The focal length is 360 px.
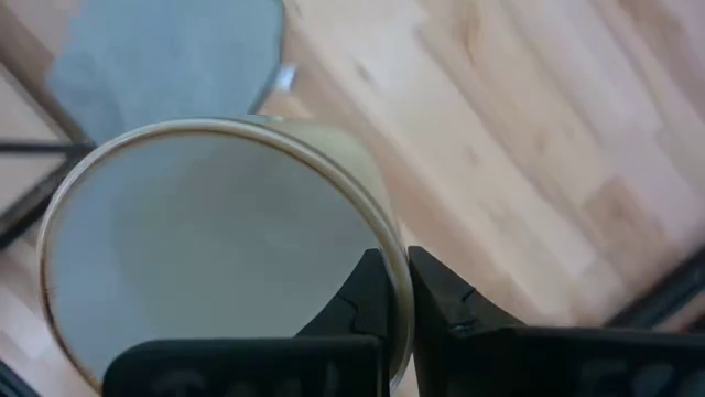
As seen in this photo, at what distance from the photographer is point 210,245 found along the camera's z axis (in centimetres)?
11.5

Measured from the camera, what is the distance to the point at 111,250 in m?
0.111

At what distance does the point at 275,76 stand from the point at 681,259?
1.320ft

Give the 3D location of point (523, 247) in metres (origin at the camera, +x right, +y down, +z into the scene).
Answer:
(0.155, 0.043, 0.325)

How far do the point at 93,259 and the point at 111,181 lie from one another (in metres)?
0.027

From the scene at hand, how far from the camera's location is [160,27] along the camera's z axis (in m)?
0.288

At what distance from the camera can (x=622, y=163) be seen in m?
0.318

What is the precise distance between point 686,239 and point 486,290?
0.190 meters

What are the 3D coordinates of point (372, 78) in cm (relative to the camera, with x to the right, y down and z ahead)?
(1.7, -10.4, 30.8)

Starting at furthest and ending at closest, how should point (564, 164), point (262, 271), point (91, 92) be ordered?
1. point (564, 164)
2. point (91, 92)
3. point (262, 271)

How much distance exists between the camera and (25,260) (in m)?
0.321

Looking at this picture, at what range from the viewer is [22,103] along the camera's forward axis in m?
0.263

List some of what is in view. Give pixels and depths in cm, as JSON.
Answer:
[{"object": "cream-white ceramic mug", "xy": [215, 248], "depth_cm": 11.6}]

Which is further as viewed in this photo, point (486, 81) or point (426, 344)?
point (486, 81)

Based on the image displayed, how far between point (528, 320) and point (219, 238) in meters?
0.316

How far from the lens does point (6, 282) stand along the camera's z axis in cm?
32.4

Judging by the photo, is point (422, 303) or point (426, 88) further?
point (426, 88)

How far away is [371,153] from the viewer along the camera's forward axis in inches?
12.40
